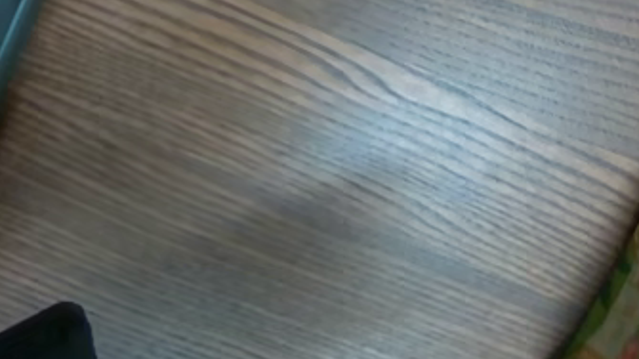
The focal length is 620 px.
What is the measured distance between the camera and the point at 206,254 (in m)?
0.272

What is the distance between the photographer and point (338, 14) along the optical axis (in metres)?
0.266

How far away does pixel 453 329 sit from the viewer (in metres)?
0.279

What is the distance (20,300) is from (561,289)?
0.755 ft

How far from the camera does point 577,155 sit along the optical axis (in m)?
0.275

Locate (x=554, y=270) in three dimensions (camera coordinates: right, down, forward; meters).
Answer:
(0.108, 0.042, 0.279)

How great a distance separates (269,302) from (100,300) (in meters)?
0.068

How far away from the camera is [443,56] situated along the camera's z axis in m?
0.269

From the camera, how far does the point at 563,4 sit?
0.270 metres

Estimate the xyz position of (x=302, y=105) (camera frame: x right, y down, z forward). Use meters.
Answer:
(-0.007, -0.032, 0.269)

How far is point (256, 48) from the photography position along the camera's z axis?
0.266 m

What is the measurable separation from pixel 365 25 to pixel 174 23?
0.080 m

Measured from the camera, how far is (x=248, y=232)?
0.893 ft

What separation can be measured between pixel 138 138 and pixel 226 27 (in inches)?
2.29

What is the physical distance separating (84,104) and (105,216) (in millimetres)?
47

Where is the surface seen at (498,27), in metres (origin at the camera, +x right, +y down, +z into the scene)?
(0.081, -0.069, 0.269)

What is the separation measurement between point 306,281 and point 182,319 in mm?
53

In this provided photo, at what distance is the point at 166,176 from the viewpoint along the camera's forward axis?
0.269m
